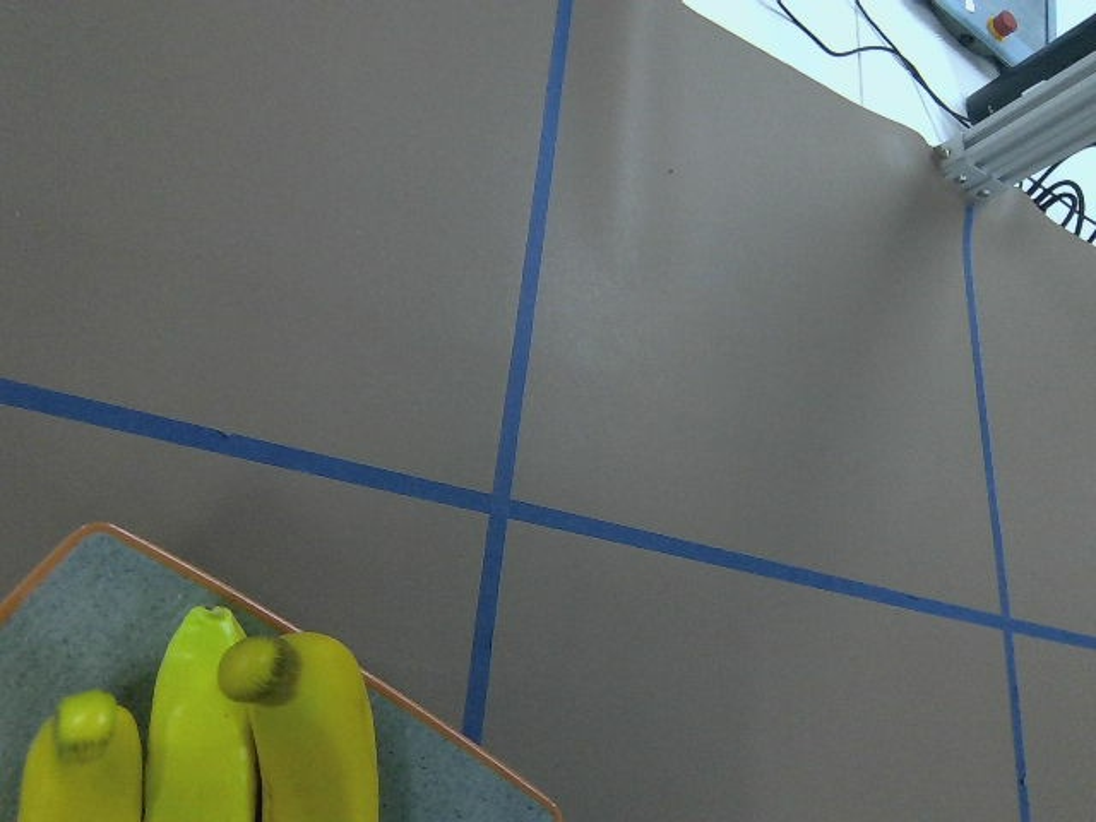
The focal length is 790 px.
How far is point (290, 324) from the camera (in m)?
0.372
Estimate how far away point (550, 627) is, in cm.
39.4
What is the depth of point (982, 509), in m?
0.586
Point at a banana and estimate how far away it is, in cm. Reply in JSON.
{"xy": [298, 684], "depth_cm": 22.8}
